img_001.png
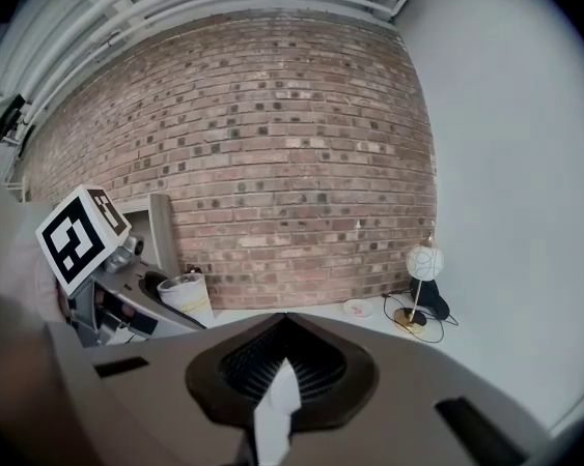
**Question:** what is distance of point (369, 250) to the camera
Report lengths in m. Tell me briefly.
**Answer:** 0.708 m, roughly.

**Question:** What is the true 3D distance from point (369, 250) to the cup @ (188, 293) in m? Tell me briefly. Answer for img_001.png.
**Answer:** Estimated: 0.746 m.

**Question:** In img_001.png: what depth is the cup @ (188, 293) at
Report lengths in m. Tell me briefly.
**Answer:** 0.135 m.

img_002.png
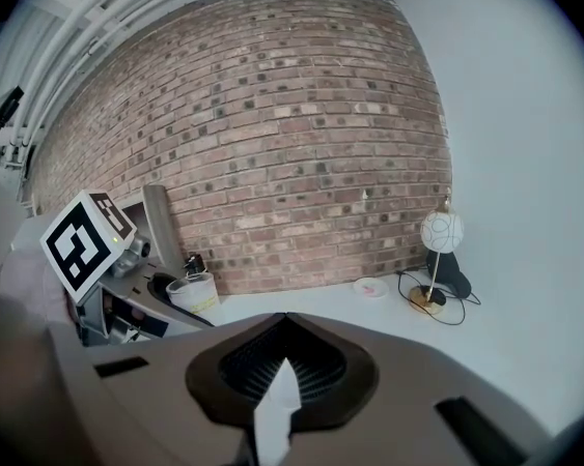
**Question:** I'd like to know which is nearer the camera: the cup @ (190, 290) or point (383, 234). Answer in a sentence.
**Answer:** It looks like the cup @ (190, 290) is nearer.

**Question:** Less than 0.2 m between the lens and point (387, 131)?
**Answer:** no

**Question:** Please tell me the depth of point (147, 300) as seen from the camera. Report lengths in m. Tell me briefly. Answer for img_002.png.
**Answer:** 0.100 m or so.

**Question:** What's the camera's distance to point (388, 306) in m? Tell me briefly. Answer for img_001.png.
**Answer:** Maybe 0.659 m.

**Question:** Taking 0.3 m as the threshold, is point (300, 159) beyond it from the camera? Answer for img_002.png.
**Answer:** yes

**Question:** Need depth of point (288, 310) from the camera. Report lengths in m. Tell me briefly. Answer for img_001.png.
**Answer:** 0.703 m or so.

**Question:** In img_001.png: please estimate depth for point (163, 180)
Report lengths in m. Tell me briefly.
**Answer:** 0.569 m or so.

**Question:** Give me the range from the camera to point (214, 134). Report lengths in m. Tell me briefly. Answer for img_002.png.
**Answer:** 0.523 m, roughly.

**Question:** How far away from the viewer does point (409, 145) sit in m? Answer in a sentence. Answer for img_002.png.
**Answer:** I'd say 0.541 m.

